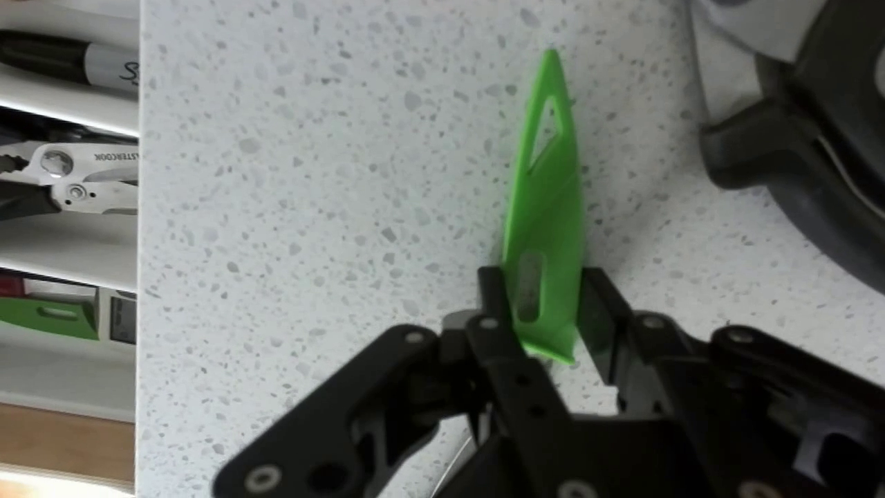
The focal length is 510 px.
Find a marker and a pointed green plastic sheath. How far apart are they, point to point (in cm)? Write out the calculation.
Marker: at (97, 64), depth ≈ 27.1 cm
Pointed green plastic sheath: at (545, 215), depth ≈ 15.6 cm
Difference across the image ≈ 23.4 cm
Depth difference = 27.1 - 15.6 = 11.5 cm
Distance = √(difference across the image² + depth difference²) = √(23.4² + 11.5²) = 26.1 cm
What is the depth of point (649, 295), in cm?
17.7
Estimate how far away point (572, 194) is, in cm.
15.4
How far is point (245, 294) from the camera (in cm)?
17.1
